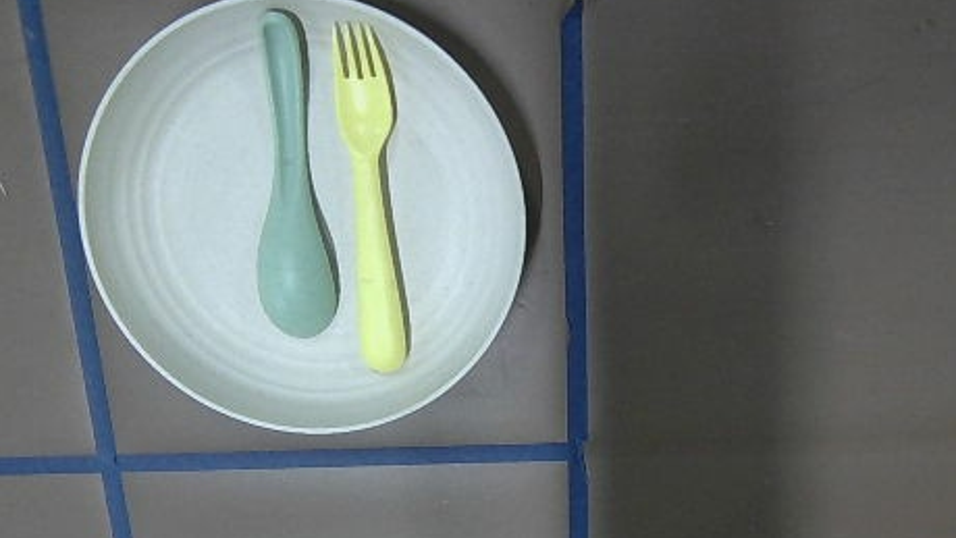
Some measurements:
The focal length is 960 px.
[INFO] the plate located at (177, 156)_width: 20 centimetres
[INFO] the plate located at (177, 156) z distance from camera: 44 centimetres
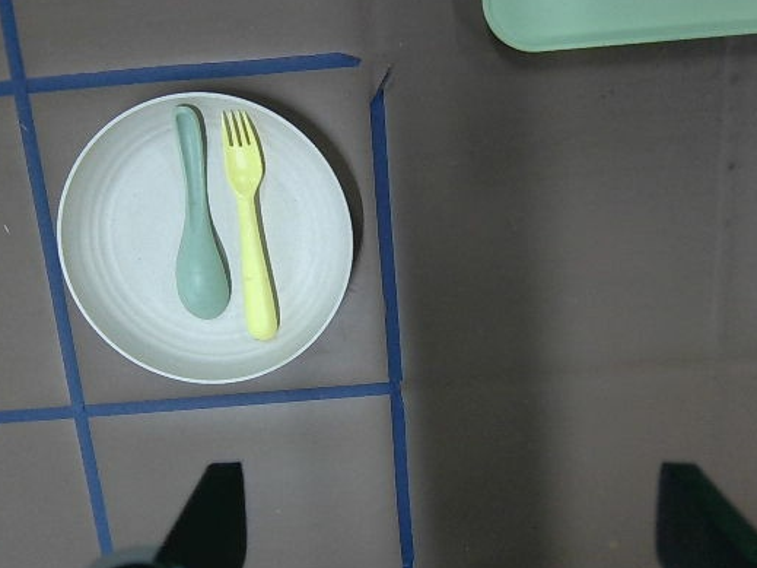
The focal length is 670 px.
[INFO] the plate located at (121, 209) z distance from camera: 47 centimetres
